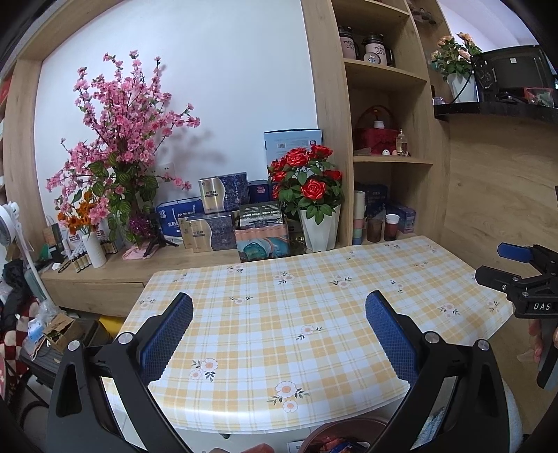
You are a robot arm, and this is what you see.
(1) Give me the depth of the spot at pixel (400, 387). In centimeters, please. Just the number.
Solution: 27.9
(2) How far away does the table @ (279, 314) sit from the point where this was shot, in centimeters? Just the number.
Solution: 52.2
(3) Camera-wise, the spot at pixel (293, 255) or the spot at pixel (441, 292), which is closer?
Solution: spot at pixel (441, 292)
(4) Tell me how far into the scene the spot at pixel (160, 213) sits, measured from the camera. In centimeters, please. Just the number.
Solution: 98.3
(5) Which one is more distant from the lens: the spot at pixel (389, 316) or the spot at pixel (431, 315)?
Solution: spot at pixel (431, 315)
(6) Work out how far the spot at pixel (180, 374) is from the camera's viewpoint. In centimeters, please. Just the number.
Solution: 34.9
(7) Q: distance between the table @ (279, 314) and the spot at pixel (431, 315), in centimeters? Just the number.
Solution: 40.8
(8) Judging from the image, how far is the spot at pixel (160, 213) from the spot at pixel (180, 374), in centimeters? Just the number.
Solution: 84.5
